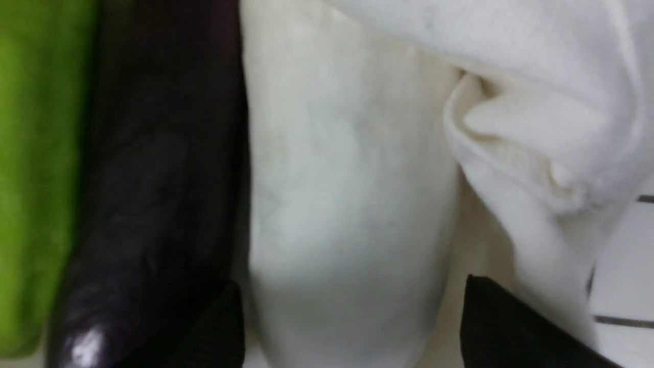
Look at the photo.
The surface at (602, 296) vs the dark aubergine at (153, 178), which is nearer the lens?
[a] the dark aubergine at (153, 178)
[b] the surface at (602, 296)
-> a
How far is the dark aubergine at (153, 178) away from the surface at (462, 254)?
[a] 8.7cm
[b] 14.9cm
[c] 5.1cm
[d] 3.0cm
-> a
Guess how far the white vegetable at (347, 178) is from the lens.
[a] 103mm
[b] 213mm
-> a
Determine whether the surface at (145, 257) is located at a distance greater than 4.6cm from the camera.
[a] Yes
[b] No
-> a
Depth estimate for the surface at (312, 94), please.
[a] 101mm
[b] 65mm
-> a
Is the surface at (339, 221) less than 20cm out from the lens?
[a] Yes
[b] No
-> a
